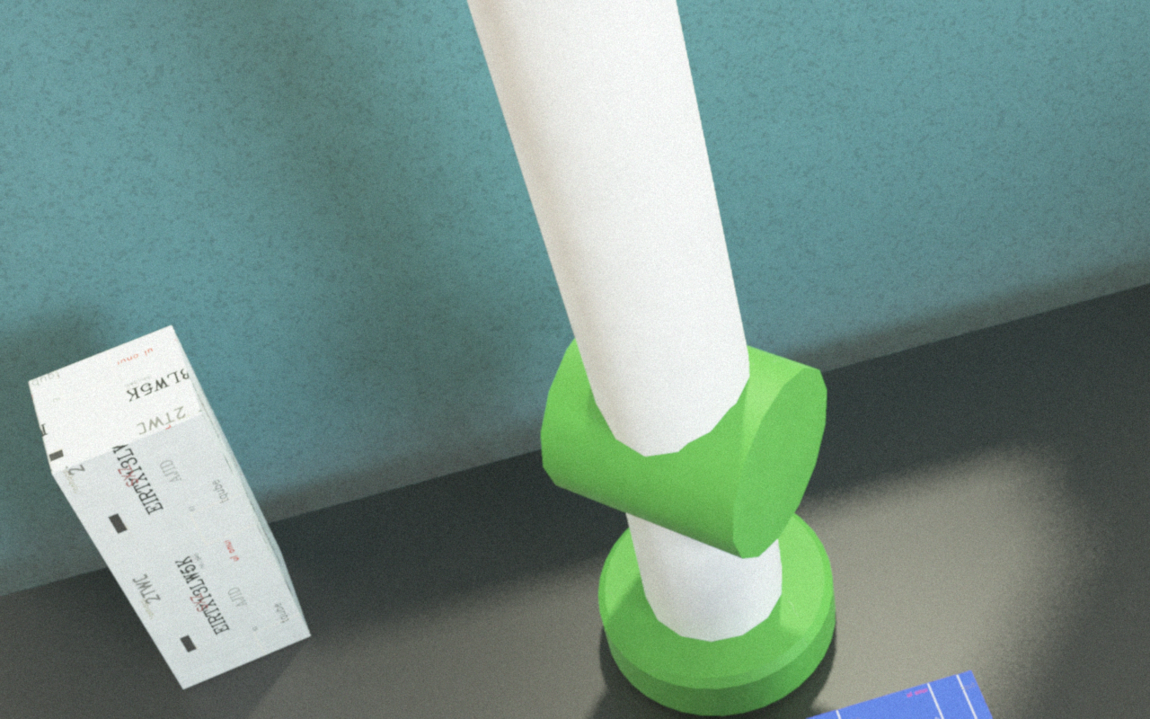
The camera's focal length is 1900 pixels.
For this image, is the camera closer to the point at (x=601, y=97) or not, when compared with the box at (x=168, y=506)? yes
Now determine: the point at (x=553, y=48) or the point at (x=97, y=562), which is farther from the camera? The more distant is the point at (x=97, y=562).
Tell me the distance from the camera to the point at (x=743, y=618). Estimated at 96.2 centimeters.
The point at (x=1006, y=242) or the point at (x=876, y=716): which one is farther away from the camera? The point at (x=1006, y=242).
How far away does the point at (x=237, y=585) sit from the point where this was shot? The camera is 100.3 centimeters from the point at (x=237, y=585).
What's the 3D distance the point at (x=237, y=585) to the box at (x=168, y=506)? About 8.0 centimeters, straight-line.
